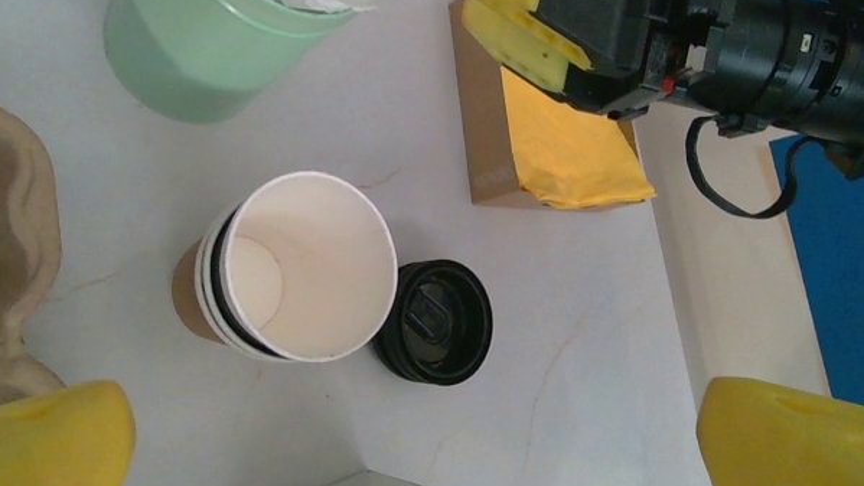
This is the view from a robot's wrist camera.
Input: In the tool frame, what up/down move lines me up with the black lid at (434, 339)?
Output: Down by 20.7 cm.
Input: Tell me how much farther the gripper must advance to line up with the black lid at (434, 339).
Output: Roughly 26.8 cm.
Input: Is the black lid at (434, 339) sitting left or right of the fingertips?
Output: Right.
